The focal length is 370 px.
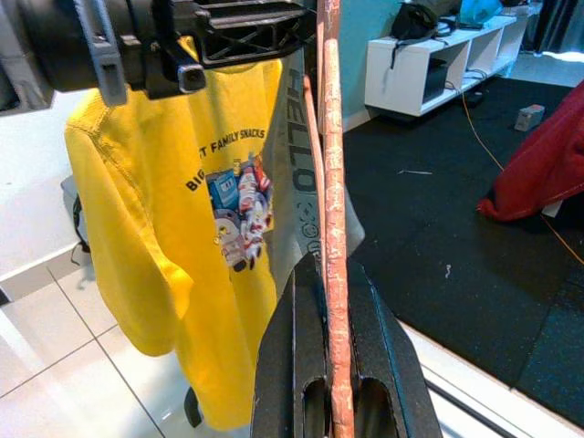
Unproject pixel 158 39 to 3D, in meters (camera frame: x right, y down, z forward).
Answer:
(-0.056, -0.076, 0.159)

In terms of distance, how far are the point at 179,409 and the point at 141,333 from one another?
630 mm

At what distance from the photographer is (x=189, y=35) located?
0.162m

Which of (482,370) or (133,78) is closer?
(133,78)

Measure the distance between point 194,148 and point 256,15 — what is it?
0.250 metres

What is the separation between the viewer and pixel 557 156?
1125 mm

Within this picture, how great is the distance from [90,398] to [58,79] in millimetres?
1018

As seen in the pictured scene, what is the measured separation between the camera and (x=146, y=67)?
16.5cm

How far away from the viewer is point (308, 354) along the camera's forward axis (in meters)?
0.069

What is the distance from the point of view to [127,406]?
0.919 m

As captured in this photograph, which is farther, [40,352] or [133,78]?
[40,352]

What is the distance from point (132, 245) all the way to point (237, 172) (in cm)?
20.3

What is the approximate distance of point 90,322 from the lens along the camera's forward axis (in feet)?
3.644

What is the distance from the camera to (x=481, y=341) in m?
0.954

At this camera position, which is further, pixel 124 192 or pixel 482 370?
pixel 482 370

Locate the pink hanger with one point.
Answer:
(333, 229)

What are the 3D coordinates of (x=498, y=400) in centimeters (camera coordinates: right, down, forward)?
(48.0, 42.0, 85.0)

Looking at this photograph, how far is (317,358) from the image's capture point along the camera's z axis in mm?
68
